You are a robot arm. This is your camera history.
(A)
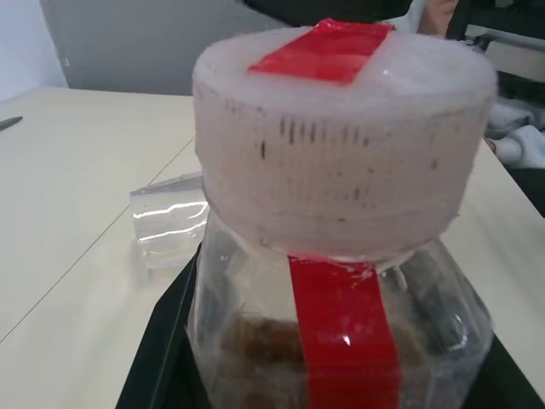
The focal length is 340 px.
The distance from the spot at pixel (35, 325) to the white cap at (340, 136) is 244 mm.
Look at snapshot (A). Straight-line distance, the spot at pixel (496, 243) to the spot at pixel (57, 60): 808 mm.
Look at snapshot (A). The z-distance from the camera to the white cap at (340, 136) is 64 mm.
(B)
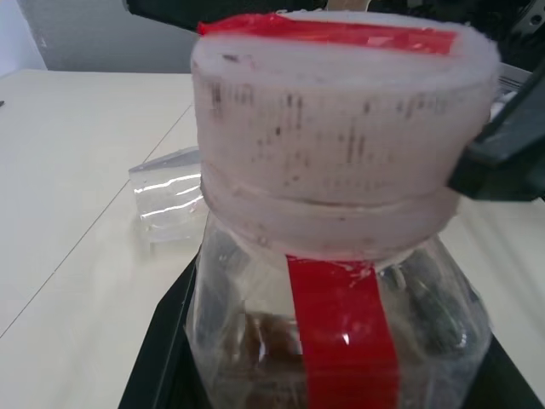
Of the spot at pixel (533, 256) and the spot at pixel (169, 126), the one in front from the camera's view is the spot at pixel (533, 256).
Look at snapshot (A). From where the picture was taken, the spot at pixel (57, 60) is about 674 mm away.
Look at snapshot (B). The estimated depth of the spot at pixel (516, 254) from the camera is 243 mm.
